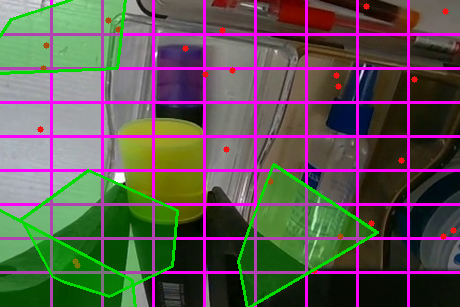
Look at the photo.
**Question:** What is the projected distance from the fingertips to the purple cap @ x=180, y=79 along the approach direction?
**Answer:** Looking down the gripper's axis, the fingertips are behind the purple cap @ x=180, y=79 by 0.090m.

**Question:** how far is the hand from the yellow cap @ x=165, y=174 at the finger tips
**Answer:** The Euclidean distance from the gripper fingertips to the yellow cap @ x=165, y=174 is 0.022m.

